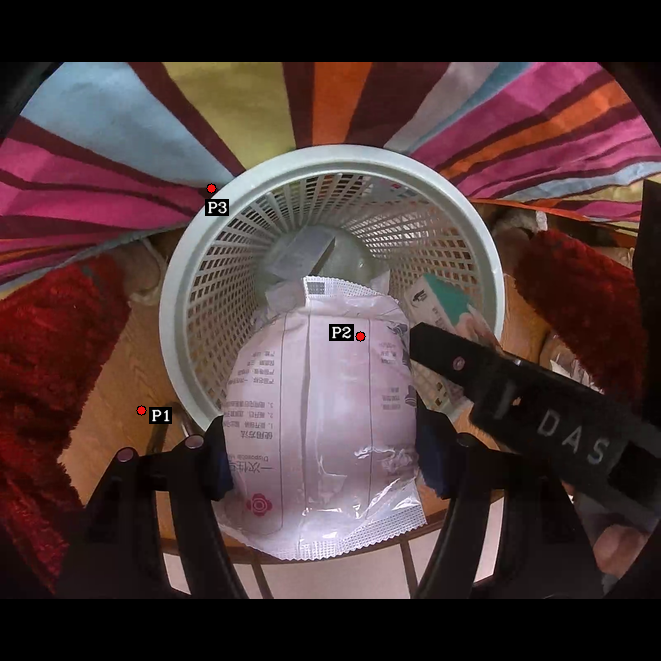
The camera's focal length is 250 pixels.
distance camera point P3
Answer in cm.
Around 11.5 cm.
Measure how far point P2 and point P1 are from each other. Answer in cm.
Best guess: 53.8 cm.
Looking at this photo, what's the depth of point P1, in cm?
Depth: 40.4 cm.
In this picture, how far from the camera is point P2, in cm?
I'd estimate 9.2 cm.
